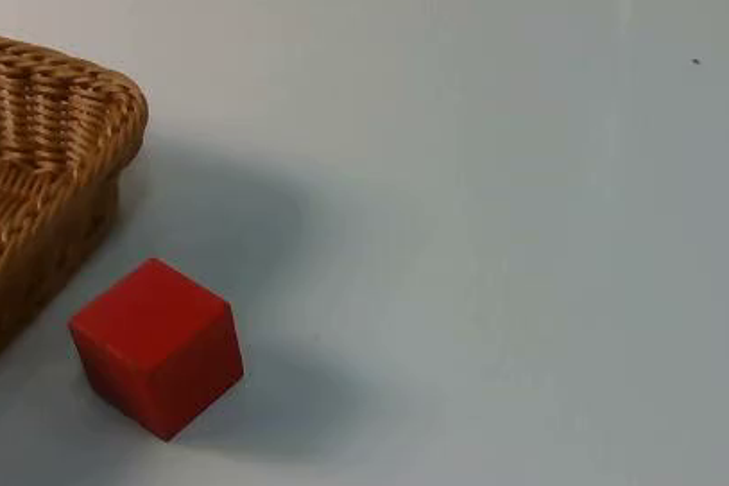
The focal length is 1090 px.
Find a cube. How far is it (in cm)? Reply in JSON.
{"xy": [156, 339], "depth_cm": 45.6}
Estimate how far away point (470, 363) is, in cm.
51.1
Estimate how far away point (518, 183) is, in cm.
59.7
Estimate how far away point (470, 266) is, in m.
0.554
